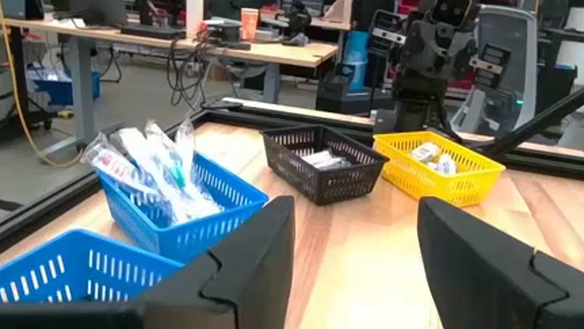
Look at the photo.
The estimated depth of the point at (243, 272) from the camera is 0.07 m.
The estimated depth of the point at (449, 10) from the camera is 0.55 m.
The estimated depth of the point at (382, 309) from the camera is 0.37 m.
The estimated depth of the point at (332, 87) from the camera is 2.69 m.
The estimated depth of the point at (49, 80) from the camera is 3.14 m.
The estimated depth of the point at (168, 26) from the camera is 2.50 m.
